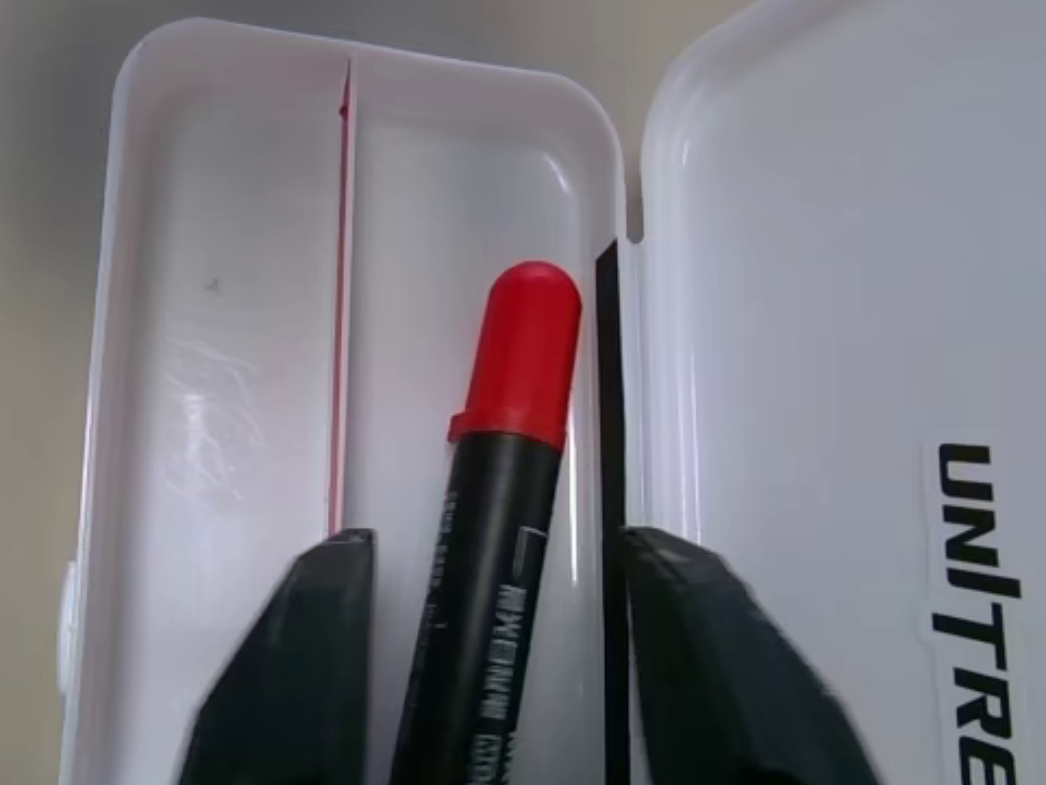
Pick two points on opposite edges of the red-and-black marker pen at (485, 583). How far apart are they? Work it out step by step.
Physical size ≈ 1.6 cm
Opposite edges: (431, 574), (538, 592)
Apparent size = √((538 − 431)² + (592 − 574)²) = 109 px
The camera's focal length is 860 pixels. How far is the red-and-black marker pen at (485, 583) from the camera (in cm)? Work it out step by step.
Distance = focal length × physical size / apparent size = 860 × 1.6 / 109 = 12.6 cm
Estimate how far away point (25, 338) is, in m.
0.14
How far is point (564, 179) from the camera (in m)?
0.16
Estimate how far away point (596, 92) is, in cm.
16.2
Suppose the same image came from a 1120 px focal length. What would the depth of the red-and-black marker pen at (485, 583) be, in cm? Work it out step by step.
Distance = focal length × physical size / apparent size = 1120 × 1.6 / 109 = 16.4 cm
